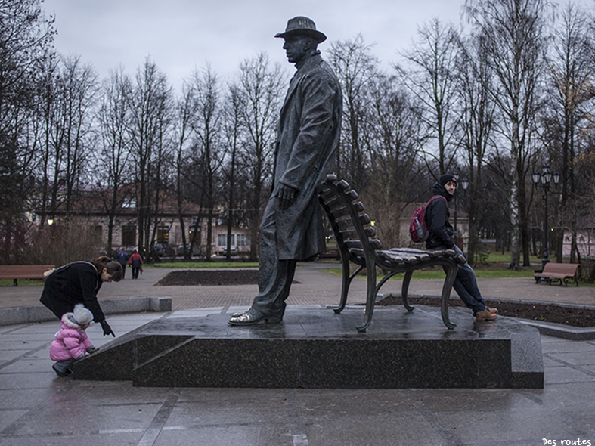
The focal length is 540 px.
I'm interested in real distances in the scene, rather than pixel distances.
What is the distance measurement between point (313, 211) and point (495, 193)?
4616 centimetres

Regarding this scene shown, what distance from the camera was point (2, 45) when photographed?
20078mm

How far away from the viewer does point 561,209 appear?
23.6m

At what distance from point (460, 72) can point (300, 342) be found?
31837 millimetres

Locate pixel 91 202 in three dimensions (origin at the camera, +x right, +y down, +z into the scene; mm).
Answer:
(-15643, -1521, 40892)

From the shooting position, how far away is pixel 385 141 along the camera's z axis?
33570 millimetres

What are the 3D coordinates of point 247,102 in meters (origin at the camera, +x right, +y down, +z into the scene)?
(-4.13, -10.00, 44.49)

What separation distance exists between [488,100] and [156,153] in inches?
1003

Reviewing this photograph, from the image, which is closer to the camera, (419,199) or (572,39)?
(572,39)

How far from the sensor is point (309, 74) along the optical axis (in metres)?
4.90

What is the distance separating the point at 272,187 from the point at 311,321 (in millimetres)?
1367

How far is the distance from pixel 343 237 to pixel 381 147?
29150mm

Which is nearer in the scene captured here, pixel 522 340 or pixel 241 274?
pixel 522 340

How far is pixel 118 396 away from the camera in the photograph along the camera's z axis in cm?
396

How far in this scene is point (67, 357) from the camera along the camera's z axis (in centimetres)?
468

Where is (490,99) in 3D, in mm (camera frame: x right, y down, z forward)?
(11193, -7176, 30951)

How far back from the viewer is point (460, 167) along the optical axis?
4007 cm

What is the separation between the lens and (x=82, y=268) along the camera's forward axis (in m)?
4.95

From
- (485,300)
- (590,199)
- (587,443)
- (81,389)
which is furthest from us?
(590,199)

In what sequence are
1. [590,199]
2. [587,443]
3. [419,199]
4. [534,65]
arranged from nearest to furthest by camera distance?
[587,443], [590,199], [534,65], [419,199]

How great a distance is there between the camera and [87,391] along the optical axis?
4132 mm

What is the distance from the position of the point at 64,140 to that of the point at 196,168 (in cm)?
1252

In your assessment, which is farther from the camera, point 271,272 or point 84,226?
point 84,226
